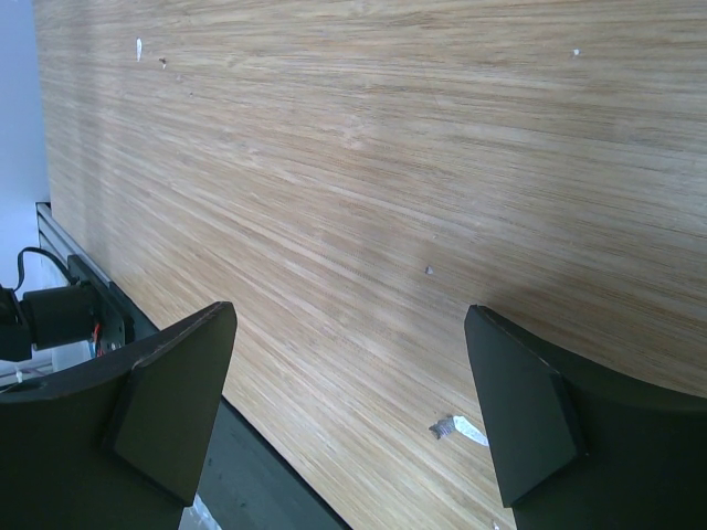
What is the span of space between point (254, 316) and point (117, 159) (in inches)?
9.50

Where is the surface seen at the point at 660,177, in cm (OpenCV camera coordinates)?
(7.8, -2.2, 10.9)

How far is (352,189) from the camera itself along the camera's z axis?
0.19 meters

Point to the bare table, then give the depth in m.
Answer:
(365, 199), 0.182 m

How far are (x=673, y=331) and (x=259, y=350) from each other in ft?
0.68

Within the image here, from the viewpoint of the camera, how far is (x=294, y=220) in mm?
218

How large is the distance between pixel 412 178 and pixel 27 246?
74.9cm

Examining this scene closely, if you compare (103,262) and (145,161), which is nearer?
(145,161)

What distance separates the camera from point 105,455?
7.5 cm

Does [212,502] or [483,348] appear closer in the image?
[483,348]

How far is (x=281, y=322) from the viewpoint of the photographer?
0.24m

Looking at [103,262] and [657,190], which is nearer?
[657,190]

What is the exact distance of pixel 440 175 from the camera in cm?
15.5

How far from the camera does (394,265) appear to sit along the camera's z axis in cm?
17.5

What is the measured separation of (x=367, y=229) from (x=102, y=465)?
0.425 feet

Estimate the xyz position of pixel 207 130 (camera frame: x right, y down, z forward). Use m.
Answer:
(-0.092, -0.083, 0.268)

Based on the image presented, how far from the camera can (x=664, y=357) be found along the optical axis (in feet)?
0.37

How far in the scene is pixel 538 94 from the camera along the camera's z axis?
5.01 inches
